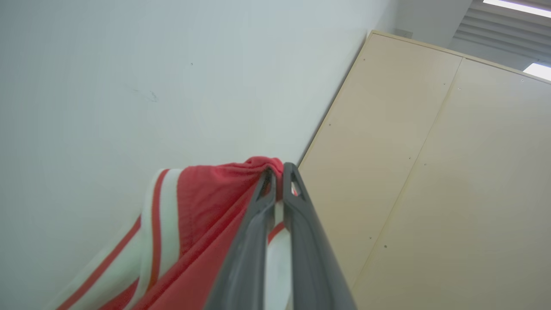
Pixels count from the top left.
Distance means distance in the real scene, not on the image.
Point column 436, row 161 and point column 342, row 156 are 12 in apart.
The picture puts point column 380, row 175 at a depth of 27 in.
The picture puts point column 444, row 183 at a depth of 25 in.
